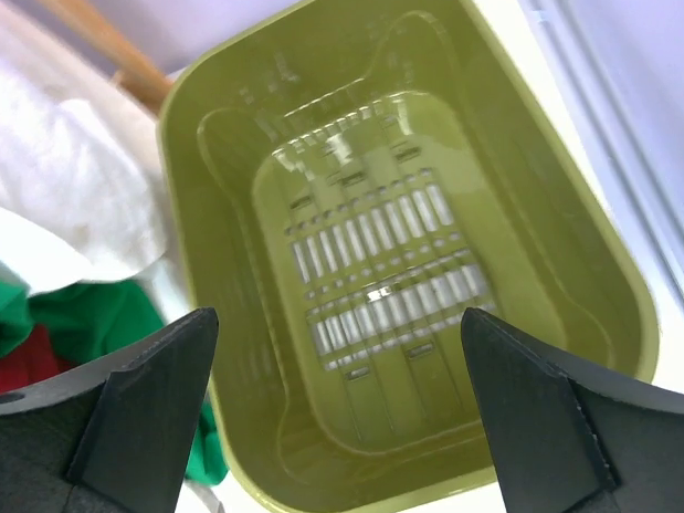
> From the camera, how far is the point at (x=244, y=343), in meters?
0.353 meters.
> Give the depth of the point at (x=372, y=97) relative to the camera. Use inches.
19.0 inches.
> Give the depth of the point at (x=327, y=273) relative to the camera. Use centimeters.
46.0 centimeters.
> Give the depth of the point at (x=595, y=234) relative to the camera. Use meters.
0.260 meters.
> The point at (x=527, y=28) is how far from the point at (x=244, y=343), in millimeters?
465 millimeters.
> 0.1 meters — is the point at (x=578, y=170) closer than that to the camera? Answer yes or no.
No.
